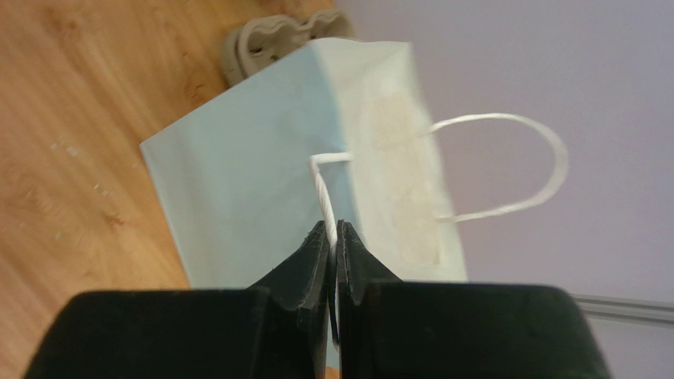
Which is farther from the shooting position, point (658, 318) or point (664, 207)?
point (658, 318)

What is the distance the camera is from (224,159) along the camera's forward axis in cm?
28.6

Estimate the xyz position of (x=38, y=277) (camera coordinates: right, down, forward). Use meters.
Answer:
(-0.258, 0.078, 0.294)

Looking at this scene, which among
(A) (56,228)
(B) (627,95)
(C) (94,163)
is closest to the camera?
(A) (56,228)

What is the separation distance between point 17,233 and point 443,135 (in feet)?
1.992

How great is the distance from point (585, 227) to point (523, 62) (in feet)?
0.998

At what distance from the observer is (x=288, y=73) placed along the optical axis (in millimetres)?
227

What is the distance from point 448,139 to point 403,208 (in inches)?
16.19

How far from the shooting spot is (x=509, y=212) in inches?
25.38

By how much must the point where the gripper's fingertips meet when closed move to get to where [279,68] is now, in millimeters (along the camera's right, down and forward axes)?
(-35, -98, 81)

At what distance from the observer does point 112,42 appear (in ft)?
1.166

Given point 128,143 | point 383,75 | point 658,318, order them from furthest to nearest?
1. point 658,318
2. point 128,143
3. point 383,75

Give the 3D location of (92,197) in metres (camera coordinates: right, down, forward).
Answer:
(-0.234, 0.009, 0.328)

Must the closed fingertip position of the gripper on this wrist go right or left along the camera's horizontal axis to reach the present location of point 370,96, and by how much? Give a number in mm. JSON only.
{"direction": "right", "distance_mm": 28}

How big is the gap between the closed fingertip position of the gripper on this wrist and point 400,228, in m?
0.135

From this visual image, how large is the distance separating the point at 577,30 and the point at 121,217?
60.2 centimetres

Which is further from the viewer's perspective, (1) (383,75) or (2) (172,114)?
(2) (172,114)

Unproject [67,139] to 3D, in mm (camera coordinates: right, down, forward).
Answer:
(-252, -47, 319)

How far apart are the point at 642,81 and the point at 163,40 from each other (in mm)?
605

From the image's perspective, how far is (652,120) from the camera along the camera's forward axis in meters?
0.454

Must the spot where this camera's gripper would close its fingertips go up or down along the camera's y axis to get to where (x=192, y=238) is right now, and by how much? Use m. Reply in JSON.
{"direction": "down", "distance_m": 0.035}

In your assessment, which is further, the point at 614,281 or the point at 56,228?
the point at 614,281

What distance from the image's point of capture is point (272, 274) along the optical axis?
0.283 ft

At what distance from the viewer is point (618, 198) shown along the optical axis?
52.5cm

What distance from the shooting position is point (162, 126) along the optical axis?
0.382 meters

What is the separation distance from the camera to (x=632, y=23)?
0.417 meters

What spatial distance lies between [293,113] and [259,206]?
8.4cm
